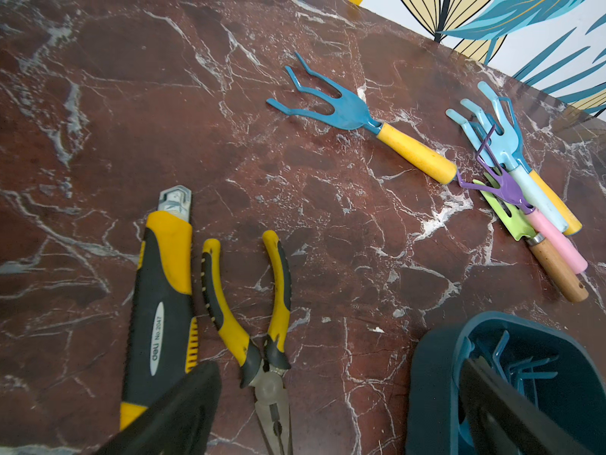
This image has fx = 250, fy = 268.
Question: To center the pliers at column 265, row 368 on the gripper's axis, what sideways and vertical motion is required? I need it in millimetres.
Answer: 51 to the left and 72 down

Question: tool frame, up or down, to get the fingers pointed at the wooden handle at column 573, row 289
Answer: down

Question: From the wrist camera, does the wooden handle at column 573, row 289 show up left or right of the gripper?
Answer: right

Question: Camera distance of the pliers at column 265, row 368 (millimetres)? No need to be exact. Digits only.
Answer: 174

